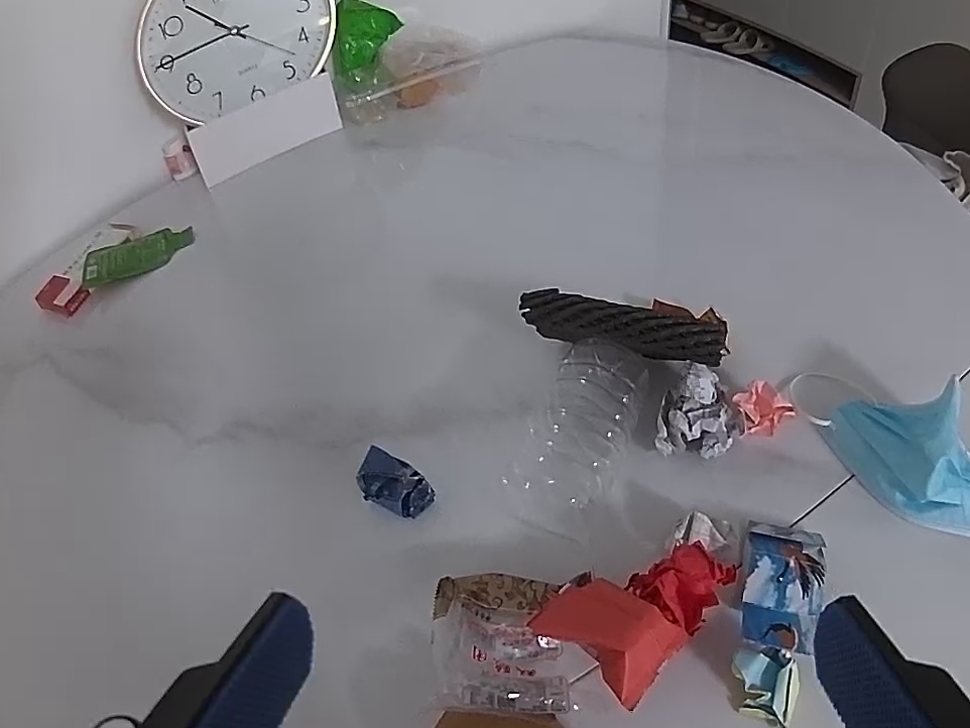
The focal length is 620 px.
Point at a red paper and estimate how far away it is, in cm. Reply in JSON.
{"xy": [683, 584], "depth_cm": 31.9}
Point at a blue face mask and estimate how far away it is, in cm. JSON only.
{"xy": [906, 457], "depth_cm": 36.0}
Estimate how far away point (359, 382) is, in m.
0.453
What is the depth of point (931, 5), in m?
1.310
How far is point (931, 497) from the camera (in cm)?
35.5
